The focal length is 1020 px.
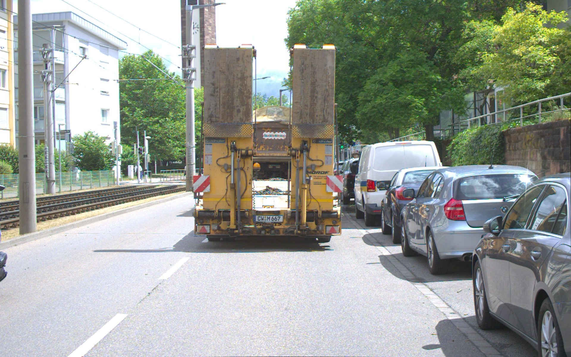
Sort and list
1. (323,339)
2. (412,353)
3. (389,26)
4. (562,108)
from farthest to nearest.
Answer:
(389,26) > (562,108) > (323,339) > (412,353)

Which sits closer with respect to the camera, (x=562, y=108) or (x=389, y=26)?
(x=562, y=108)

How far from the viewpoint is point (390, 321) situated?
9.93 m

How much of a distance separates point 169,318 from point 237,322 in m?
0.67

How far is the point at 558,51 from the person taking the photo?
20.9 meters

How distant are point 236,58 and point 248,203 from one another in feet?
7.87

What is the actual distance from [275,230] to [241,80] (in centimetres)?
254

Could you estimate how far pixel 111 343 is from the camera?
8.59 meters

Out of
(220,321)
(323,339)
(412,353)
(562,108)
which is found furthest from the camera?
(562,108)

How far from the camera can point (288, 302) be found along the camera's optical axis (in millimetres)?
11268

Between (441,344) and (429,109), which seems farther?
(429,109)

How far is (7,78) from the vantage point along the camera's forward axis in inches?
2687

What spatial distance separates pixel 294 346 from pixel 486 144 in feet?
48.8

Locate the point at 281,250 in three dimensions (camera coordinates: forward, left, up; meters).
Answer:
(17.52, 0.03, -1.30)

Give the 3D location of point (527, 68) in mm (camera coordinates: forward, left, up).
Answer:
(21284, -5091, 2210)

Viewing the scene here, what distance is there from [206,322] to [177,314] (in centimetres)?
62

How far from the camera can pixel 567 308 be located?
614cm

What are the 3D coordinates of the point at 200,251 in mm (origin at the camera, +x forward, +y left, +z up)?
(17255, 1408, -1293)

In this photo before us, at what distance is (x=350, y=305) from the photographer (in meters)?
11.0

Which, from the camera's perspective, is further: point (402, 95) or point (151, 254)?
point (402, 95)

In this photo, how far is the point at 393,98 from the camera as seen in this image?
90.2ft

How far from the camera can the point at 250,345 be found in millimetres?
8493

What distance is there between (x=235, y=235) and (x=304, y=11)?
14969 millimetres
